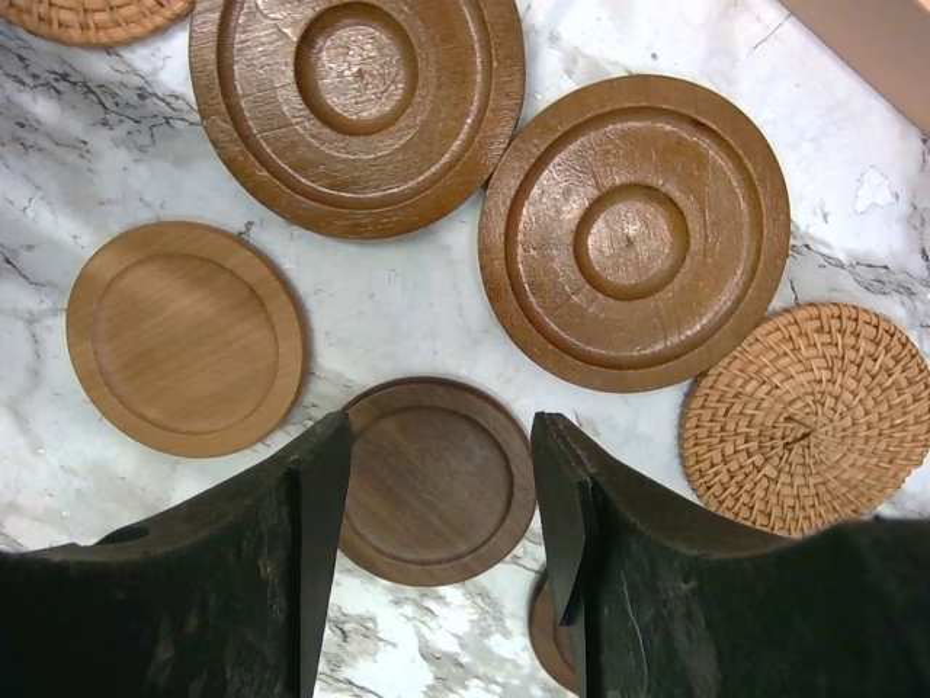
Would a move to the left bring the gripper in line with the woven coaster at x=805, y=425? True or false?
False
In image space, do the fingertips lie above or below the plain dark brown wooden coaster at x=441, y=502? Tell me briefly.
In the shot, the fingertips are above the plain dark brown wooden coaster at x=441, y=502.
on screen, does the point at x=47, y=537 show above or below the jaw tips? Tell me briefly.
The point at x=47, y=537 appears below the jaw tips in the photo.
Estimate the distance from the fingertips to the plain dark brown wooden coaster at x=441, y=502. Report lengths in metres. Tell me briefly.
Around 0.090m to the plain dark brown wooden coaster at x=441, y=502.
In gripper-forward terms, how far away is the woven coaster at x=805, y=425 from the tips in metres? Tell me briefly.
0.035m in the pointing direction.
